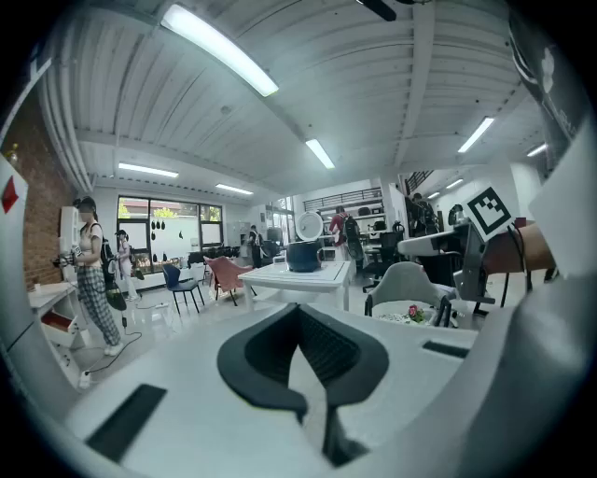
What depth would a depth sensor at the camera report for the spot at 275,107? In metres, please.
Close to 1.50 m.
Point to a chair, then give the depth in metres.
403,279, 0.86 m
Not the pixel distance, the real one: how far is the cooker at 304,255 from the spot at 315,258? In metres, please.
Straight line: 0.09 m.
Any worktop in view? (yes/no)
yes
